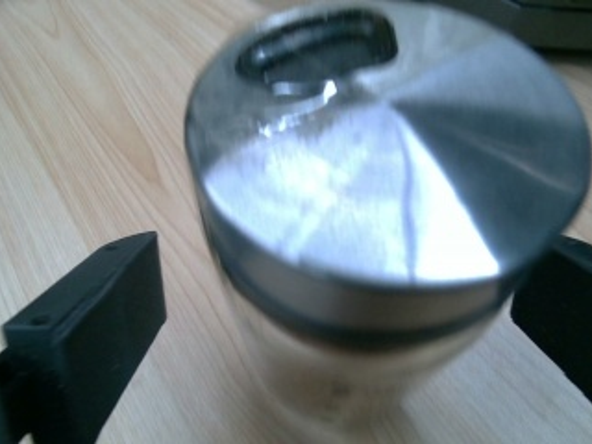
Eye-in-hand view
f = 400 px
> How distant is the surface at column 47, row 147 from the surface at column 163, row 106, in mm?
56 millimeters
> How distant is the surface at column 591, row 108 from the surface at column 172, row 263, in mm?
215 millimeters
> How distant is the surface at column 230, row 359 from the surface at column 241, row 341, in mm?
7 millimeters
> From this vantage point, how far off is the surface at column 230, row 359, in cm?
13.2 centimeters
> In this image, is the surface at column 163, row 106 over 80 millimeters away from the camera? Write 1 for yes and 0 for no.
1
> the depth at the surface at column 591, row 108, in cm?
20.0 centimeters
